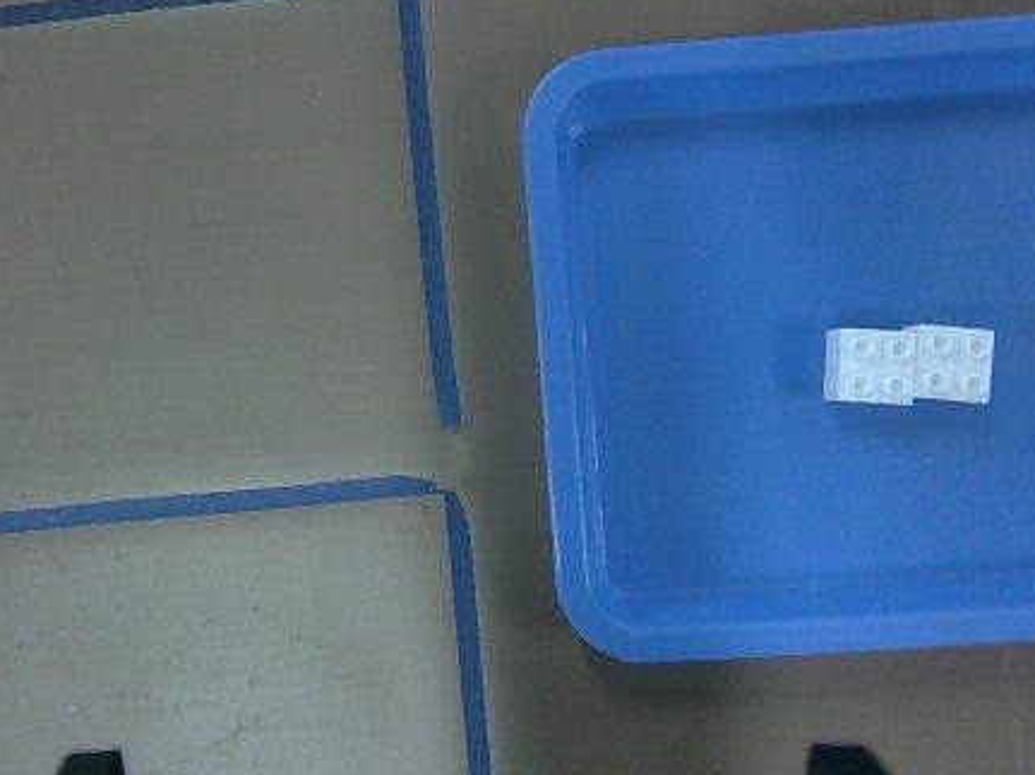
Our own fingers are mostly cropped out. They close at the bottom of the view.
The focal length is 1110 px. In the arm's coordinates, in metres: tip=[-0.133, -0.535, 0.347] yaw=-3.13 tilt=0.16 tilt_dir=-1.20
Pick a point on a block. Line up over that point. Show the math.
Block: at (868, 368)
Going straight down, the gripper lands at: (458, 518)
Offset right in the image ≈ 0.180 m
Offset up in the image ≈ 0.065 m
Image right, in the arm's axes = (cos(yaw), sin(yaw)) = (cos(-3.13), sin(-3.13)) = (-1.000, -0.012)
Image up, in the arm's axes = (-sin(yaw), cos(yaw)) = (0.012, -1.000)
Move = offset right × image right + offset up × image up = 0.180 × (-1.000, -0.012) + 0.065 × (0.012, -1.000) = (-0.179, -0.067) m
Target = tip + move = (-0.133, -0.535) + (-0.179, -0.067) = (-0.312, -0.602) m
Length of the move = √((-0.179)² + (-0.067)²) = 0.191 m
Already lined up (within 0.02 m)? 0.191 ≥ 0.02, so no
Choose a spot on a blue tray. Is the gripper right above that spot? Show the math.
Blue tray: at (750, 195)
Going straight down, the gripper lands at: (458, 518)
Offset right in the image ≈ 0.136 m
Offset up in the image ≈ 0.146 m
Image right, in the arm's axes = (cos(yaw), sin(yaw)) = (cos(-3.13), sin(-3.13)) = (-1.000, -0.012)
Image up, in the arm's axes = (-sin(yaw), cos(yaw)) = (0.012, -1.000)
Move = offset right × image right + offset up × image up = 0.136 × (-1.000, -0.012) + 0.146 × (0.012, -1.000) = (-0.134, -0.148) m
Target = tip + move = (-0.133, -0.535) + (-0.134, -0.148) = (-0.267, -0.683) m
Length of the move = √((-0.134)² + (-0.148)²) = 0.200 m
Lined up (within 0.02 m)? 0.200 ≥ 0.02, so no
